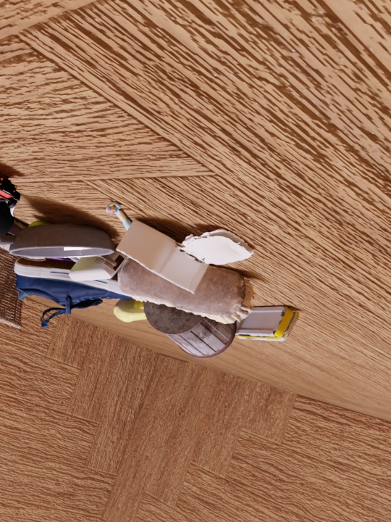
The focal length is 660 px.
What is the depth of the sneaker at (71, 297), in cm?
140.4
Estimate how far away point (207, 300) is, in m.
1.102
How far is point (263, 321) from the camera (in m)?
1.250
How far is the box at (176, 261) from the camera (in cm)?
92.8
